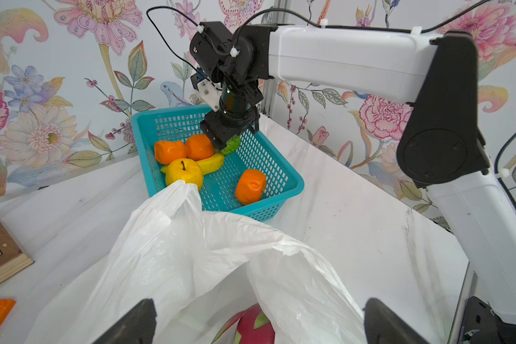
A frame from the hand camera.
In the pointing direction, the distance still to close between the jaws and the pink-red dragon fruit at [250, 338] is 9.5cm.
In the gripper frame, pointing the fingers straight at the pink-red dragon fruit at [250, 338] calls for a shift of 1.0cm to the left and 17.7cm down.
